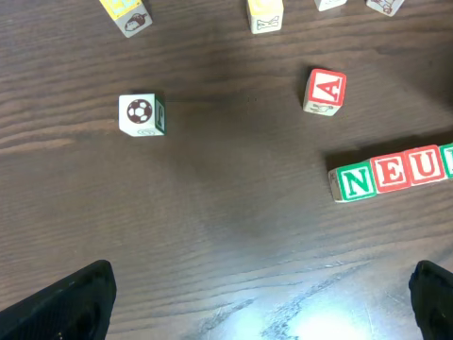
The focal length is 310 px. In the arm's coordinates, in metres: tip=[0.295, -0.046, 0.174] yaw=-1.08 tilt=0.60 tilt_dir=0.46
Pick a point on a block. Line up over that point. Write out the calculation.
Block: at (141, 108)
Going straight down, the gripper lands at: (253, 237)
Gap right in the image ≈ -0.095 m
Gap up in the image ≈ 0.106 m
Image right, in the arm's axes = (cos(yaw), sin(yaw)) = (cos(-1.08), sin(-1.08)) = (0.471, -0.882)
Image up, in the arm's axes = (-sin(yaw), cos(yaw)) = (0.882, 0.471)
Move = gap right * image right + gap up * image up = -0.095 * (0.471, -0.882) + 0.106 * (0.882, 0.471) = (0.049, 0.134) m
Target = tip + move = (0.295, -0.046) + (0.049, 0.134) = (0.344, 0.088) m
Distance to move = sqrt(0.049^2 + 0.134^2) = 0.143 m
Lined up already (within 0.02 m)? 0.143 >= 0.02, so no
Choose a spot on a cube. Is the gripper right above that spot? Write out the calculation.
Cube: at (269, 25)
Going straight down, the gripper lands at: (253, 237)
Gap right in the image ≈ 0.012 m
Gap up in the image ≈ 0.194 m
Image right, in the arm's axes = (cos(yaw), sin(yaw)) = (cos(-1.08), sin(-1.08)) = (0.471, -0.882)
Image up, in the arm's axes = (-sin(yaw), cos(yaw)) = (0.882, 0.471)
Move = gap right * image right + gap up * image up = 0.012 * (0.471, -0.882) + 0.194 * (0.882, 0.471) = (0.177, 0.081) m
Target = tip + move = (0.295, -0.046) + (0.177, 0.081) = (0.472, 0.035) m
Distance to move = sqrt(0.177^2 + 0.081^2) = 0.195 m
Lined up (within 0.02 m)? 0.195 >= 0.02, so no
